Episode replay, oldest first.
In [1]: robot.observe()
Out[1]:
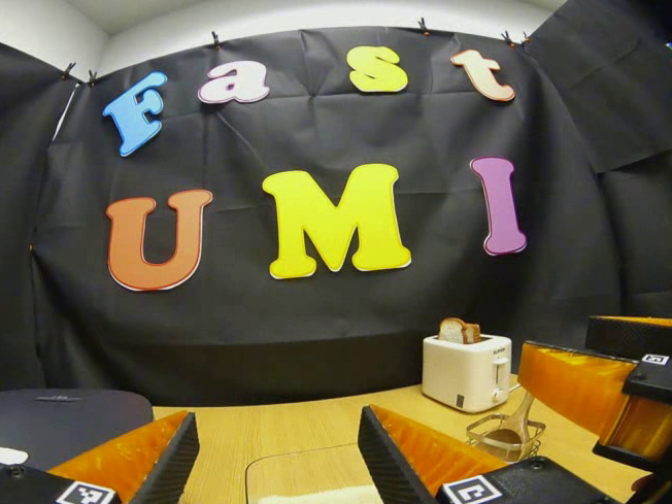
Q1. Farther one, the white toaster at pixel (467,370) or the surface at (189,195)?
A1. surface at (189,195)

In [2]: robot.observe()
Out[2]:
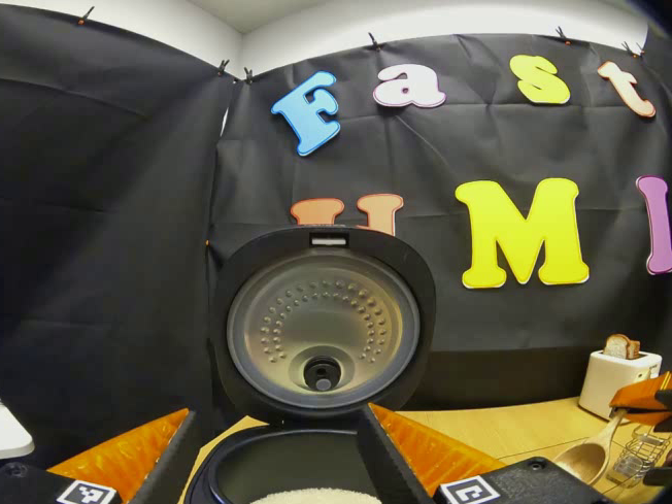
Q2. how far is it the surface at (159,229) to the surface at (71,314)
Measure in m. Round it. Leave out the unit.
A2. 0.37

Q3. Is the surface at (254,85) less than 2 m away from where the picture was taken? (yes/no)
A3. yes

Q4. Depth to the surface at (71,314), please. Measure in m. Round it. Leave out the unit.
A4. 0.59

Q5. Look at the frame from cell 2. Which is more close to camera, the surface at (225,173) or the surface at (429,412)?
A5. surface at (429,412)

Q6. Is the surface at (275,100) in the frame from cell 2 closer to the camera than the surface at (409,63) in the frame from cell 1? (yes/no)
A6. no

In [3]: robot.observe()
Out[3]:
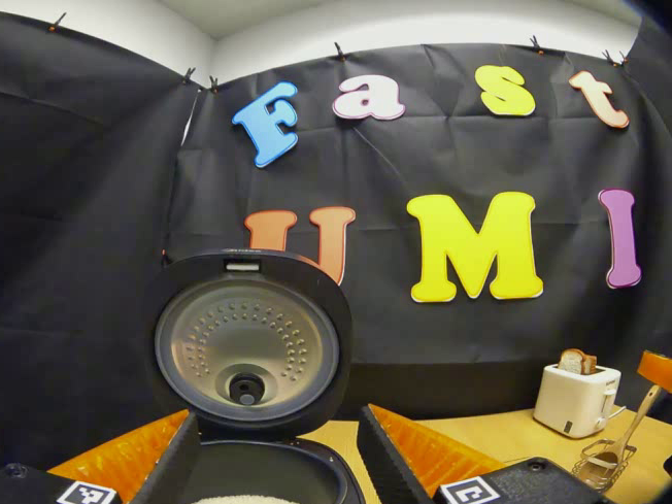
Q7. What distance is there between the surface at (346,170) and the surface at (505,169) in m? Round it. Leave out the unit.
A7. 0.44

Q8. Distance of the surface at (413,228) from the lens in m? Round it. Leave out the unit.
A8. 0.80

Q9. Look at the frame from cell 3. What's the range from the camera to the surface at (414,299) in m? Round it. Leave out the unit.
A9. 0.76

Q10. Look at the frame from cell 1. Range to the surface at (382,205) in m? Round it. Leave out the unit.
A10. 0.75

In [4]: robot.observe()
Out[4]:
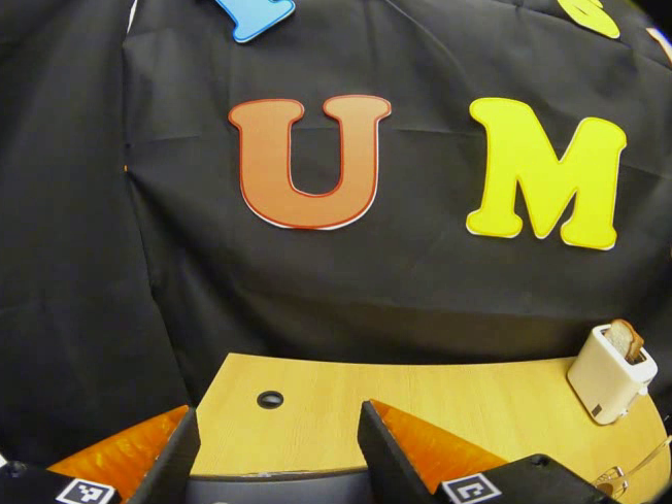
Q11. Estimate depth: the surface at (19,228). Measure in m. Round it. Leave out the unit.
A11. 0.42

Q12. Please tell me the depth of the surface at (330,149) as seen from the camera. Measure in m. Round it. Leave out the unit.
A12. 0.60

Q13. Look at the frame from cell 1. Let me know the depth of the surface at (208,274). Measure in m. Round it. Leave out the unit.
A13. 0.73

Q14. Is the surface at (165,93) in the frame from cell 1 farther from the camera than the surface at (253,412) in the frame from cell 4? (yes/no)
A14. yes

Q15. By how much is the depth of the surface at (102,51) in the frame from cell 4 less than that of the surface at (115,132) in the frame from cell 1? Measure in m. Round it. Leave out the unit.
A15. 0.32

